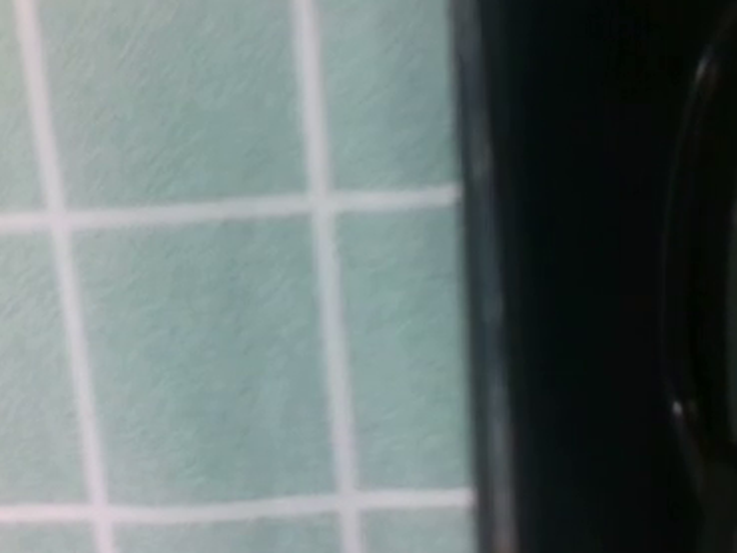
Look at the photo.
**I'd like the distance from the camera to the case wall at (564, 216). [millimetres]**
217 mm

**What's the z-distance of pixel (446, 448) from the camera (millimetres)?**
228 mm

**distance the case wall at (564, 216) and pixel (446, 448)
[millimetres]**
49 mm

